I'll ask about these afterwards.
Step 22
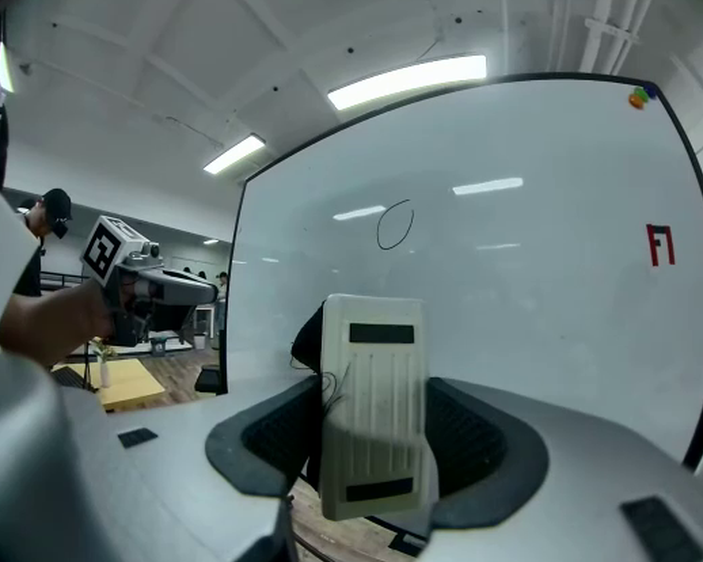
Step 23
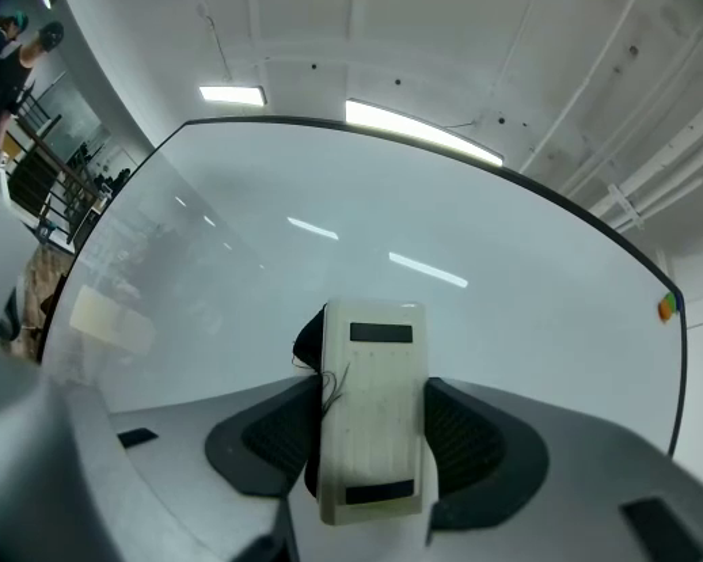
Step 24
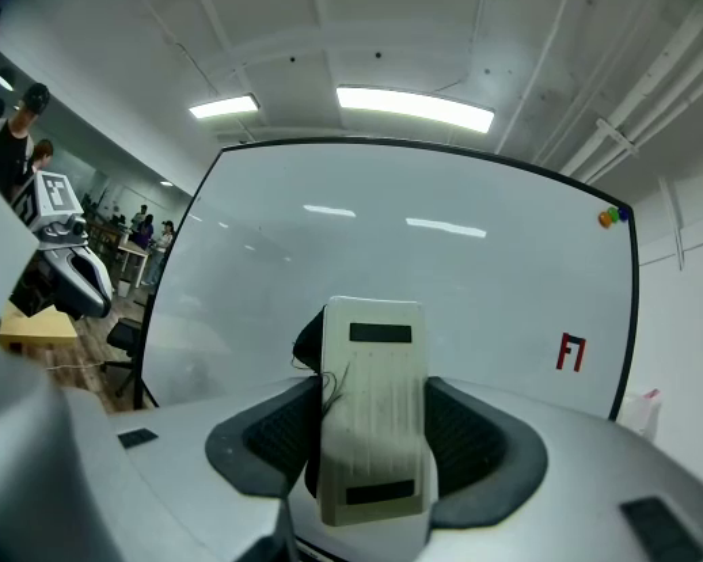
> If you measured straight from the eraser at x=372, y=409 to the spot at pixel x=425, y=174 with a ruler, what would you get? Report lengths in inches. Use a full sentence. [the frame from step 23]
Measured point to point, the eraser at x=372, y=409 and the spot at pixel x=425, y=174 are 8.9 inches apart.
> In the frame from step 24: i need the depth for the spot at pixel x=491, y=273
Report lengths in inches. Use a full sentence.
The camera sees the spot at pixel x=491, y=273 at a depth of 10.9 inches.
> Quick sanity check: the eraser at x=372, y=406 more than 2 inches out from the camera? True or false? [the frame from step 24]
True
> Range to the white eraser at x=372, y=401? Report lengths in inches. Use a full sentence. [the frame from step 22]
The white eraser at x=372, y=401 has a depth from the camera of 3.4 inches.
